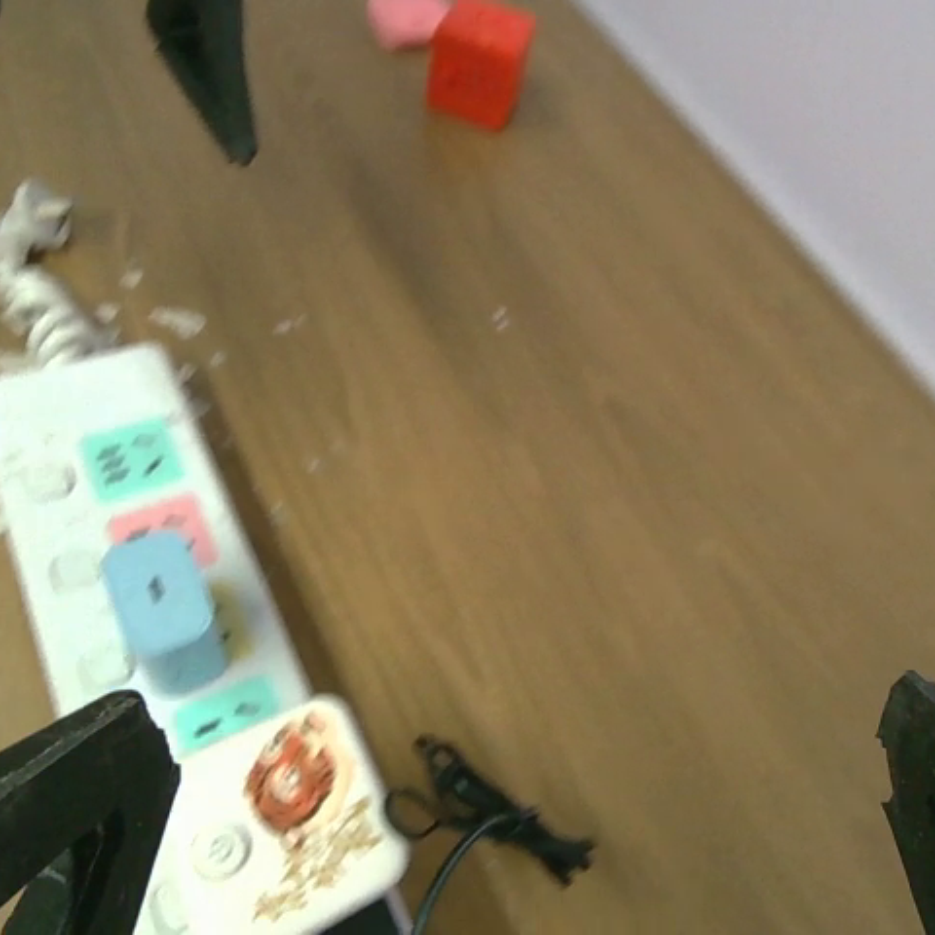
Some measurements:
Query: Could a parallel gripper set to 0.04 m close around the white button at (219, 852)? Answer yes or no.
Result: Yes.
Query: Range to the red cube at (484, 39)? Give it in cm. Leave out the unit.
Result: 51
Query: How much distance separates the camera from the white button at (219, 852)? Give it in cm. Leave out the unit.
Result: 19
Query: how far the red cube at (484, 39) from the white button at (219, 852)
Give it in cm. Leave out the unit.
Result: 50
